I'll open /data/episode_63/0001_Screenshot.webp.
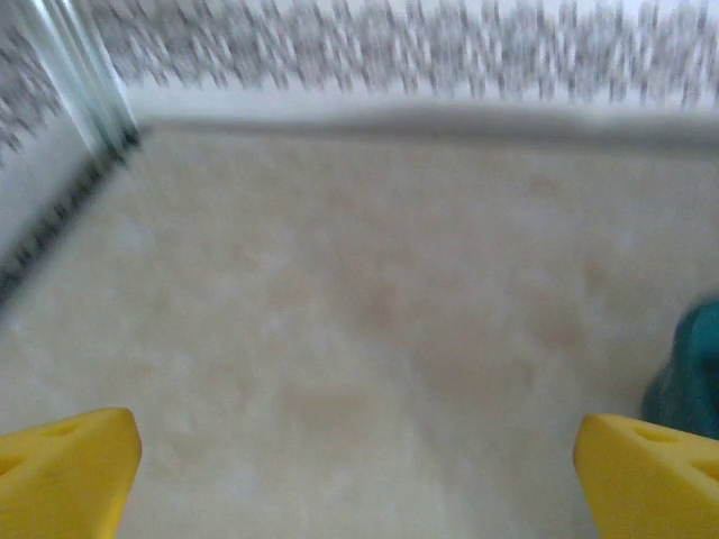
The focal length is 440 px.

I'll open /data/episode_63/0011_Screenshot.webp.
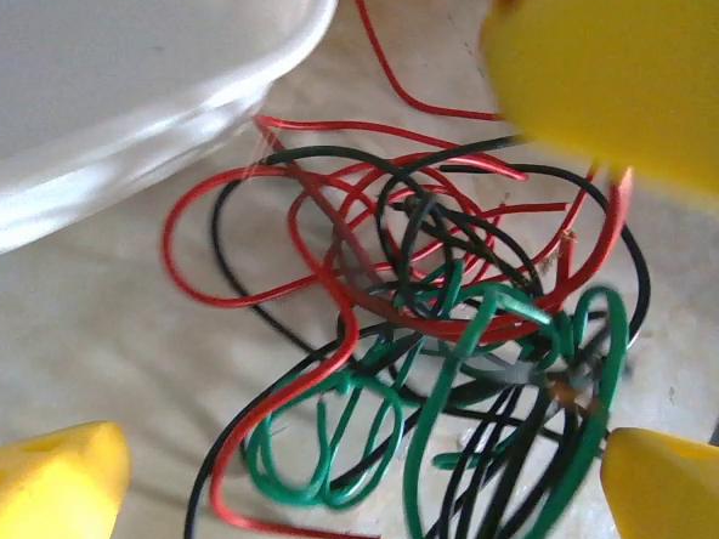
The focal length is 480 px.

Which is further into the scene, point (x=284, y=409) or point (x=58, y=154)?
Point (x=284, y=409)
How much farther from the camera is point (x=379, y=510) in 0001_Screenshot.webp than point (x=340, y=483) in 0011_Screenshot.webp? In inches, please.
1.9 inches
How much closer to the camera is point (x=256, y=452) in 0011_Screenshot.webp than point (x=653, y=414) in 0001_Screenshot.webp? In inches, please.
2.9 inches
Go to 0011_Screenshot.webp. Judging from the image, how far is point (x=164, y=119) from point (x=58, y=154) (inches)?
0.9 inches
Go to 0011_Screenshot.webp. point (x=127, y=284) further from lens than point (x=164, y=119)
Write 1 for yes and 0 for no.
1
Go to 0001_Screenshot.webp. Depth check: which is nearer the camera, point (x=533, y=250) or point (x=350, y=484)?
Point (x=350, y=484)
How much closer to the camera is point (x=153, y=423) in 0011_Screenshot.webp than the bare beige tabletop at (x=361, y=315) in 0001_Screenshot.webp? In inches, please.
5.4 inches
